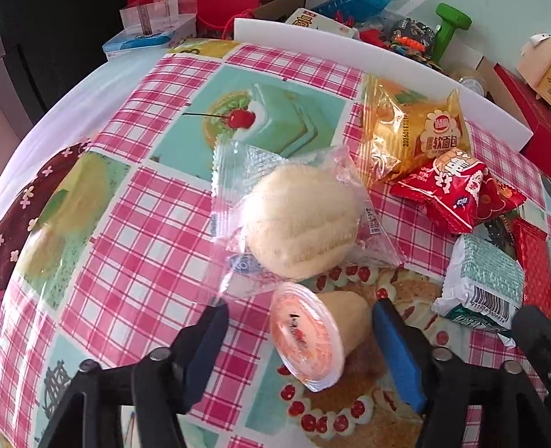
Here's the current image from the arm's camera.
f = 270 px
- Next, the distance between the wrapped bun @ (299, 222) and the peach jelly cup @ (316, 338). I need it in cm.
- about 5.0 cm
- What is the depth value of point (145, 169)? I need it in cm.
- about 16.8 cm
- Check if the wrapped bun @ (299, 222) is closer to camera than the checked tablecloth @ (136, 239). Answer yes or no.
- yes
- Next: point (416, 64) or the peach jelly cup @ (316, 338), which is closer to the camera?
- the peach jelly cup @ (316, 338)
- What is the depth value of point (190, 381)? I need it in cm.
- about 6.8 cm
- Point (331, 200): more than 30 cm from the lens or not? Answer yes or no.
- no
